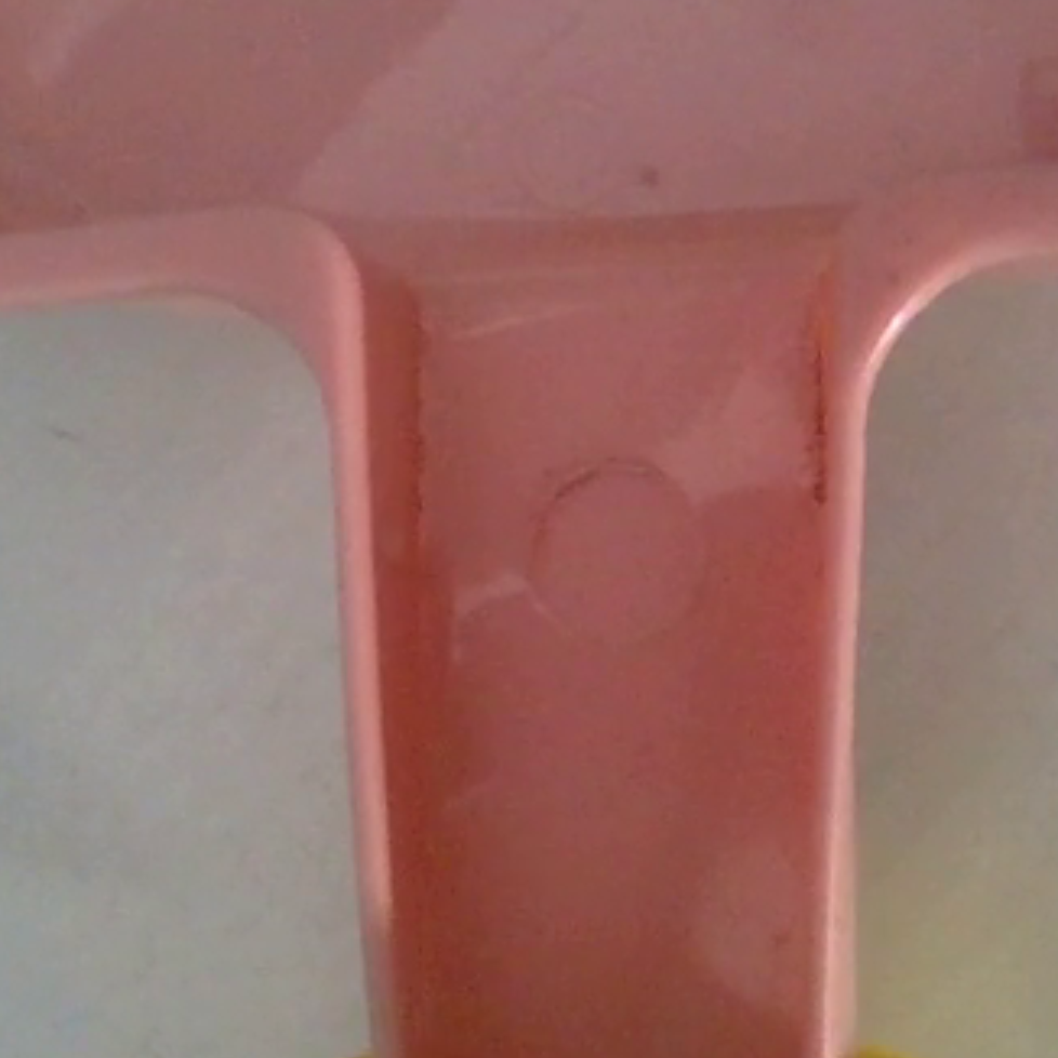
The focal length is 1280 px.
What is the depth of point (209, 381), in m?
0.100
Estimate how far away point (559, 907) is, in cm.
7.6
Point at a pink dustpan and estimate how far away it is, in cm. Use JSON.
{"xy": [595, 157], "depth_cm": 9.7}
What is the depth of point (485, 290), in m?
0.073
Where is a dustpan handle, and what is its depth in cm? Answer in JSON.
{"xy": [595, 465], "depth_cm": 7.3}
